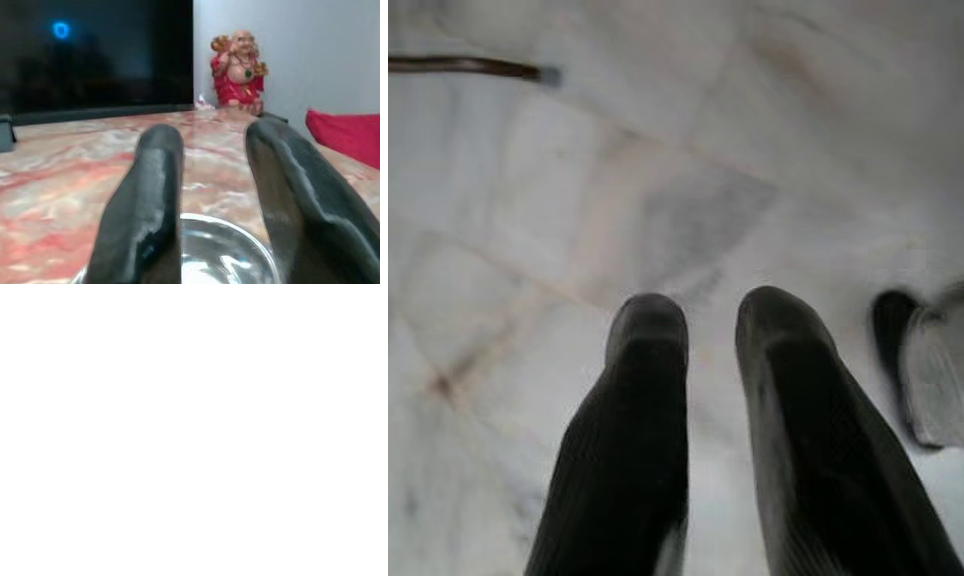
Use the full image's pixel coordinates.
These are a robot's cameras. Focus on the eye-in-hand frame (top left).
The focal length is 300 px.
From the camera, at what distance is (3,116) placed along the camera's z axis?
65.4 cm

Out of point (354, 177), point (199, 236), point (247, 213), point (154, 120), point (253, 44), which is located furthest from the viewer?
point (253, 44)

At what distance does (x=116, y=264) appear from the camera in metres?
0.060

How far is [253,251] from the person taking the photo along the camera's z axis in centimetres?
25.3

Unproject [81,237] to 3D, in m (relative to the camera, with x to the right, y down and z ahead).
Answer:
(-0.130, 0.114, 0.343)

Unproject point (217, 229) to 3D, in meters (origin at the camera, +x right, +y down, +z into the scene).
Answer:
(0.025, 0.084, 0.282)

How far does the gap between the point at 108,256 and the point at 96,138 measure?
69.3cm

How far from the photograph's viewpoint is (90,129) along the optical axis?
79.8 cm

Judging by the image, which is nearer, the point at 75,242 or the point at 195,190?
the point at 75,242

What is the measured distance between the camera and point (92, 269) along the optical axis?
6.3 cm

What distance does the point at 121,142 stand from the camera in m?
0.682

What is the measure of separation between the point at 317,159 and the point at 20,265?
1.095 ft

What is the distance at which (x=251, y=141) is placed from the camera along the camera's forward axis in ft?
0.315

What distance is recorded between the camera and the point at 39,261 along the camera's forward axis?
305 mm

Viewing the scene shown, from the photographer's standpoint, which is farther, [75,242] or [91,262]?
[75,242]

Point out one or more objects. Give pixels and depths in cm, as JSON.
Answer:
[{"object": "bowl", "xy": [227, 271], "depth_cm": 25.7}]

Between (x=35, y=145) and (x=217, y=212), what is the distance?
51.0cm
